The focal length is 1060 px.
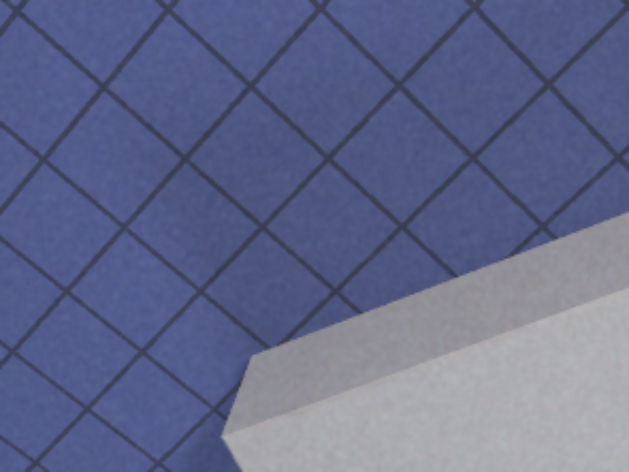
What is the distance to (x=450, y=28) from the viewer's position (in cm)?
20.1

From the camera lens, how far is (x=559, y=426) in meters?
0.187

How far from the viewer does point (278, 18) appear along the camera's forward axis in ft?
0.670

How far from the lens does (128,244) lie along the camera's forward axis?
0.224 metres

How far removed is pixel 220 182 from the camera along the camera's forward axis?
217mm

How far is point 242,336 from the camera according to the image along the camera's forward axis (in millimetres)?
228

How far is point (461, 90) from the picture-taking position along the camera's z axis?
204mm

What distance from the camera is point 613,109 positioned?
20.2cm
